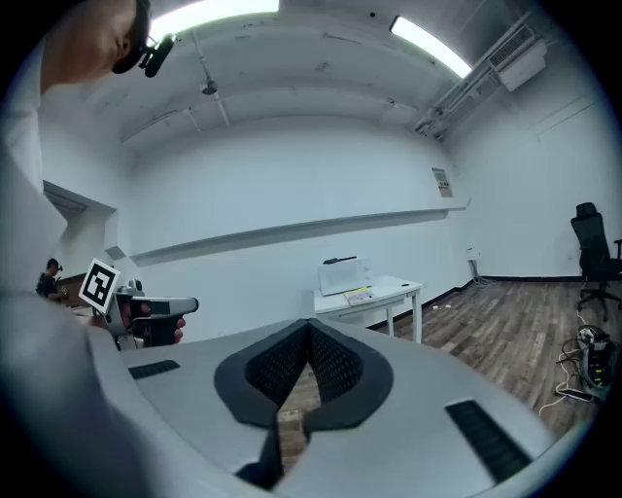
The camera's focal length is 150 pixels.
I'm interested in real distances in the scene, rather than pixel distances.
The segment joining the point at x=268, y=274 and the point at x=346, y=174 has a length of 1.49 m.
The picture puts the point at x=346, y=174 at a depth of 1.66 m.
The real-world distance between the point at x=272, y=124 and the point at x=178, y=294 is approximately 2.49 m.
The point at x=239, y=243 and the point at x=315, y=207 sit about 0.94 m from each other.
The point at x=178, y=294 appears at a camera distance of 1.41 m.
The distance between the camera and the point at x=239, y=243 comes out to 1.57 m.
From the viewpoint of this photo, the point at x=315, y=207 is 1.57 m away.
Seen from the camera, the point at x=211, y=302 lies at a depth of 1.46 m.
